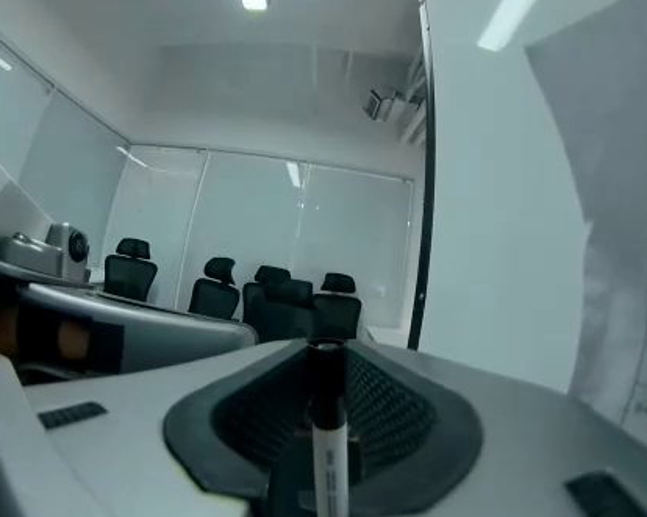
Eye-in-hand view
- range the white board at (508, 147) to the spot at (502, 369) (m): 0.12
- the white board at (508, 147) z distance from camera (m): 0.11
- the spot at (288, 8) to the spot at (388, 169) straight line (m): 1.91
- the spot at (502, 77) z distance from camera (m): 0.10
